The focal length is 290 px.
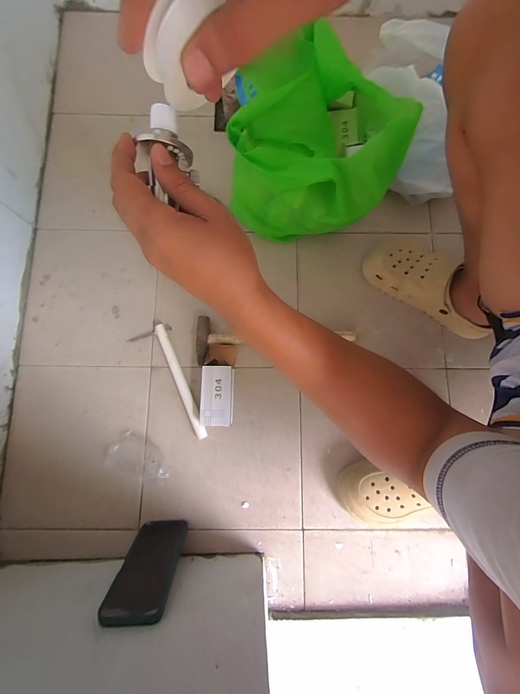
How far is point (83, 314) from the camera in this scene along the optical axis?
0.60 m

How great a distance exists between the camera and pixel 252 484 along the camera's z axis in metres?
0.54

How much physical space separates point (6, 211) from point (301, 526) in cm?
81.1

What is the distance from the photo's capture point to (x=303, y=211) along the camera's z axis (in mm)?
518

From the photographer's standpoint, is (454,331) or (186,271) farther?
(454,331)

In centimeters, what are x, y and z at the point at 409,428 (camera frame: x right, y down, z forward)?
(13.6, 7.4, 26.6)

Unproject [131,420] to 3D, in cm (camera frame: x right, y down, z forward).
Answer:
(-24.8, 14.2, 56.2)

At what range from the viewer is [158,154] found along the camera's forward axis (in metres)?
0.22

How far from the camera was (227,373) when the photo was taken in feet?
1.76

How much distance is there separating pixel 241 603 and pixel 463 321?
60.1cm

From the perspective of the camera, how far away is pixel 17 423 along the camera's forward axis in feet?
1.82

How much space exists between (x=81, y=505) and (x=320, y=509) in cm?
43.3

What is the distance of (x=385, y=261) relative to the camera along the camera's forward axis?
572mm

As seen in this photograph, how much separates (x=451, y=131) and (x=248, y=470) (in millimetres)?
570

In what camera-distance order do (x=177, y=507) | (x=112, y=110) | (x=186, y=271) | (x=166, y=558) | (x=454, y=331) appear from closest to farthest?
(x=186, y=271), (x=166, y=558), (x=177, y=507), (x=454, y=331), (x=112, y=110)

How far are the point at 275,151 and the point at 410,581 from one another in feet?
2.55

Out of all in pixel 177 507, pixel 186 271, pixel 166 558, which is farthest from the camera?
pixel 177 507

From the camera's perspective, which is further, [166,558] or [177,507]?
[177,507]

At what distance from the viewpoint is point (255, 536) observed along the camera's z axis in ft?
1.74

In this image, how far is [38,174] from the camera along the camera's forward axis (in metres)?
0.64

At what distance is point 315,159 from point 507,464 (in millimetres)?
471

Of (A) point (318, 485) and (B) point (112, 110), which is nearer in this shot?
(A) point (318, 485)

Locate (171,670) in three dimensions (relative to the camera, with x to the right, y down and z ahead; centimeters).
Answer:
(-9.4, 34.0, 30.8)
